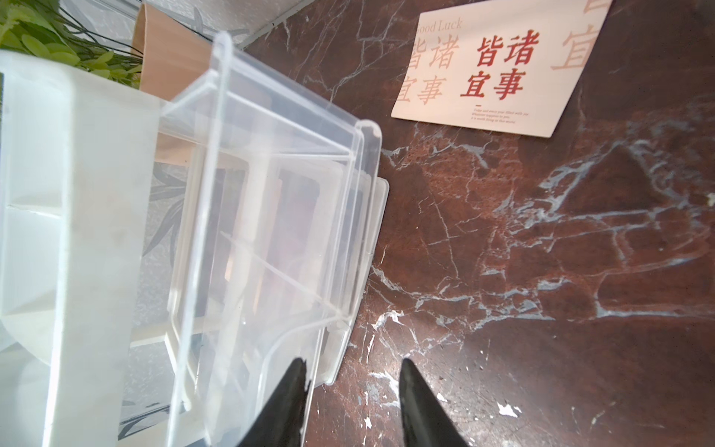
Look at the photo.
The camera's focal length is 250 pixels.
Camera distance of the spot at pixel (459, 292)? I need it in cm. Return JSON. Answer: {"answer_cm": 21}
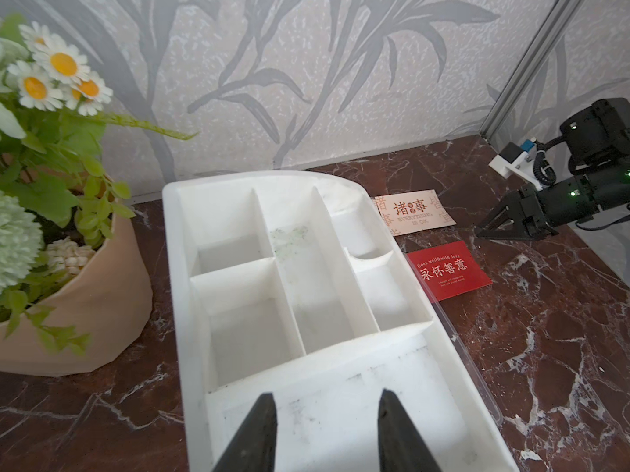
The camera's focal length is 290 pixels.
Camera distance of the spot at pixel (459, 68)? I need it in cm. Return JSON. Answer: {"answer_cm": 64}
